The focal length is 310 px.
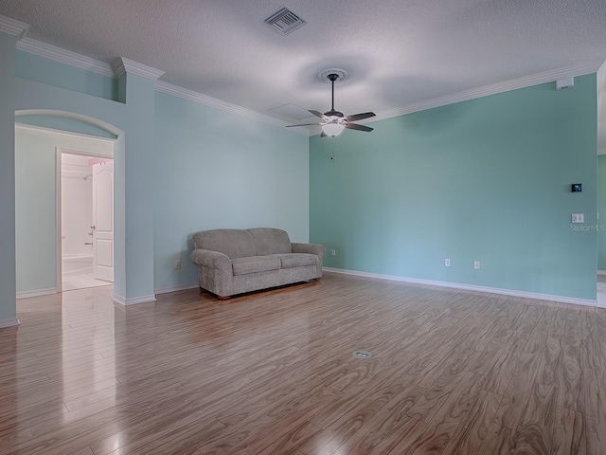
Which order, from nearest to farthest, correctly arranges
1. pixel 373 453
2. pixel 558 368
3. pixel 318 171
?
pixel 373 453 < pixel 558 368 < pixel 318 171

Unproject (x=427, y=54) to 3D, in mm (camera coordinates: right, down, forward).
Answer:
(1451, -2013, 3652)

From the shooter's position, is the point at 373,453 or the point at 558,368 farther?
the point at 558,368

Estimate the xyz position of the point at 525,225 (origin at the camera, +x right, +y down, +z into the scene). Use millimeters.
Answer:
(3124, -33, 4410)

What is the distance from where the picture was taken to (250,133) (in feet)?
19.0

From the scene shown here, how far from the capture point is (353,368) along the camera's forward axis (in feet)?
7.51

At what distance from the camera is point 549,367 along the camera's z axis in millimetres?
2305

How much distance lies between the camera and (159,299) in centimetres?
431

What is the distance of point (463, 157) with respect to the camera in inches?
194

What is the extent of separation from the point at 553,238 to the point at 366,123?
3.52m

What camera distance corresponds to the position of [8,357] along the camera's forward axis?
2.41m

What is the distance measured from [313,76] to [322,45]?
779 mm

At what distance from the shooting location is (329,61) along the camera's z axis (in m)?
3.81

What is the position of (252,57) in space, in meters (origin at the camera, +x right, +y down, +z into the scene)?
(-0.61, -2.04, 3.76)

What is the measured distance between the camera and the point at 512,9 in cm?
289

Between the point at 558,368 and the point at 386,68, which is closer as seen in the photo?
the point at 558,368

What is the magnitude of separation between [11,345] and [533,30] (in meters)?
5.72

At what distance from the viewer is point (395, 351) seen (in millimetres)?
2592

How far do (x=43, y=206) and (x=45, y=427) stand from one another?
4.13m

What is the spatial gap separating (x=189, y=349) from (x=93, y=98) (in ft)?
10.4

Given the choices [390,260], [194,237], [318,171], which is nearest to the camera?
[194,237]

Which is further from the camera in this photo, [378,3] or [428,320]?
[428,320]

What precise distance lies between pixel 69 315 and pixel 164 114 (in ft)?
9.62
